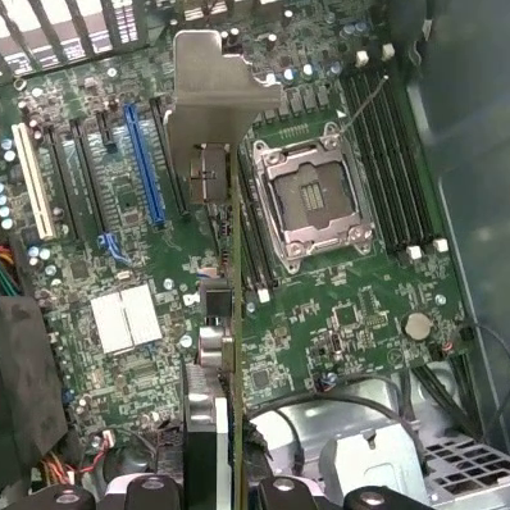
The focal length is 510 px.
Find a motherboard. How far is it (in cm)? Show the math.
Position in the image: (110, 235)
Endpoints: (18, 258), (421, 158)
Apparent size = sqrt((421 - 18)^2 + (258 - 158)^2) = 415 px
Real size ≈ 31.0 cm
Depth = focal length * real size / apparent size = 510 * 31.0 / 415 = 38.1 cm
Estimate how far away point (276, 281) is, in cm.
36.7
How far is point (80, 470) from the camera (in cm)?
34.9
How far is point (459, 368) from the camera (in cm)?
38.9
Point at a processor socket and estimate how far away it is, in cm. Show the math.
Position in the image: (309, 185)
Endpoints: (298, 143), (326, 250)
Apparent size = sqrt((326 - 298)^2 + (250 - 143)^2) = 111 px
Real size ≈ 8.2 cm
Depth = focal length * real size / apparent size = 510 * 8.2 / 111 = 37.7 cm
